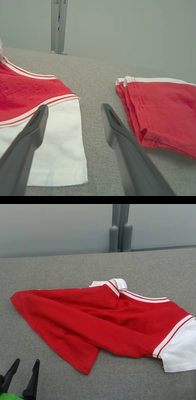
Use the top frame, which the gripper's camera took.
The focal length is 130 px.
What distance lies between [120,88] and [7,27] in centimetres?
61.0

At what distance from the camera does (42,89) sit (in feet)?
0.68

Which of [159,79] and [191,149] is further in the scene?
[159,79]

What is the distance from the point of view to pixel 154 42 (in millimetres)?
684

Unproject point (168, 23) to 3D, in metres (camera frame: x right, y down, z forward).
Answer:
(0.297, -0.320, 0.634)

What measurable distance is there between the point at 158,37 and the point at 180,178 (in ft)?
2.06

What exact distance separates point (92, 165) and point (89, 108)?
0.10m

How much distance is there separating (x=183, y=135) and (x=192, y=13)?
637 millimetres

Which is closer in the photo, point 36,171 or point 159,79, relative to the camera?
point 36,171

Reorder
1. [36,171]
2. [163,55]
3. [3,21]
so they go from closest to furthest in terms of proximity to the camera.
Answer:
1. [36,171]
2. [3,21]
3. [163,55]

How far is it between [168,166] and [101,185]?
0.331 ft

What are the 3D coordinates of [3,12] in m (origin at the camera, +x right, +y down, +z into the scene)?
(-0.406, -0.380, 0.506)

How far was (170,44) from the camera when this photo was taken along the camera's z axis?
69.6 cm

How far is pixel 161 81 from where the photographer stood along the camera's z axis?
288 millimetres

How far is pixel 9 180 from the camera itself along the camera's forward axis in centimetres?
5.0

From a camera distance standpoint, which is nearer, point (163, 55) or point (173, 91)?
point (173, 91)

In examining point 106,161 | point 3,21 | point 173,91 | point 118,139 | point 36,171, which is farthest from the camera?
point 3,21

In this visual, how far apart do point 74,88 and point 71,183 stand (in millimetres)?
169

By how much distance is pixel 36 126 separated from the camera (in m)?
0.08

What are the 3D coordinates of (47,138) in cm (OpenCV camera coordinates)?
(-6.3, 5.2, 16.1)

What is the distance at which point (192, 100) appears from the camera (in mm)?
272

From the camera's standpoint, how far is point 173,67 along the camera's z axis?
2.564ft

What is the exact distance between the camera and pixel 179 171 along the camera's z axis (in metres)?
0.21
